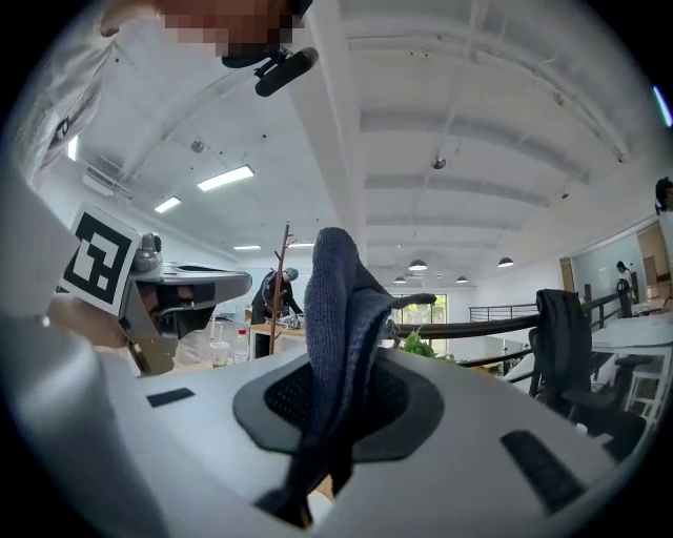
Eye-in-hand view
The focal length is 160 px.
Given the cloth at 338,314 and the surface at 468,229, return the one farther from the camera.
The surface at 468,229.

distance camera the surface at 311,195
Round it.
3.7 m.

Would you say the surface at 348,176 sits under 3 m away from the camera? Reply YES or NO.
YES.

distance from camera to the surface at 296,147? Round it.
2.4 m.

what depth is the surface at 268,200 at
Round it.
3.7 m.

